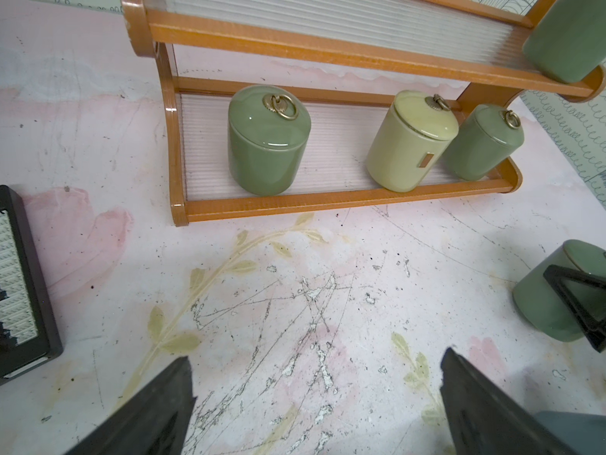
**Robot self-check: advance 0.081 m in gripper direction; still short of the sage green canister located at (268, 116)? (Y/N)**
Y.

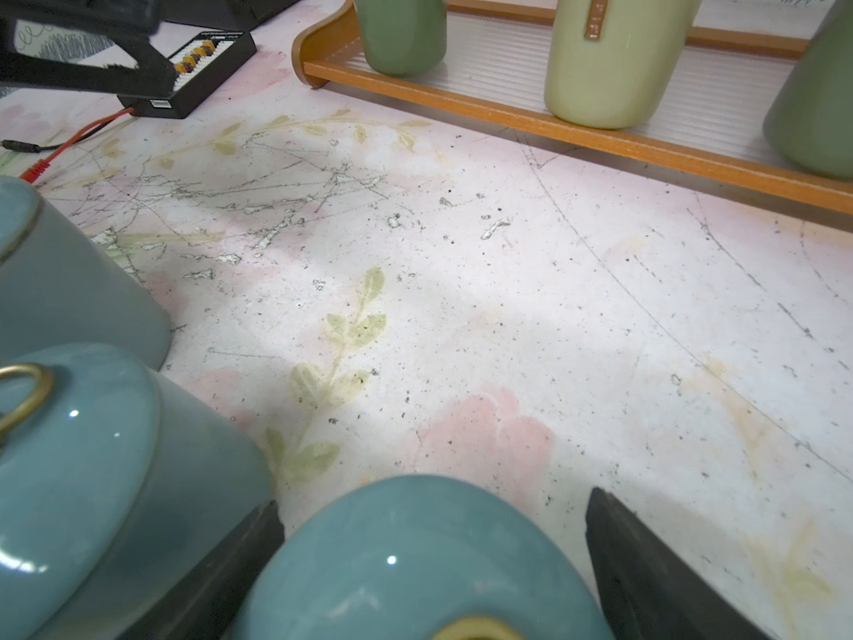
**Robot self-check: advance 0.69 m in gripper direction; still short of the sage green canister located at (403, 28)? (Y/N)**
N.

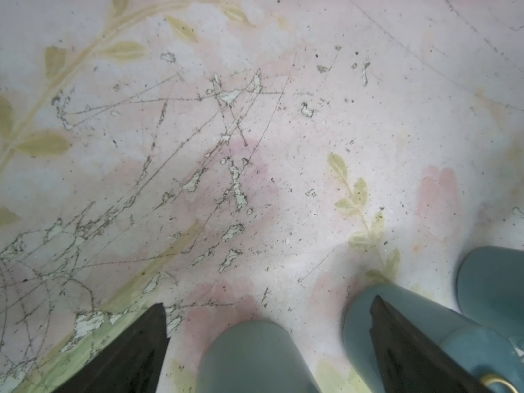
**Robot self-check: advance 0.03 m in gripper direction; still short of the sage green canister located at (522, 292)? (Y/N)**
Y.

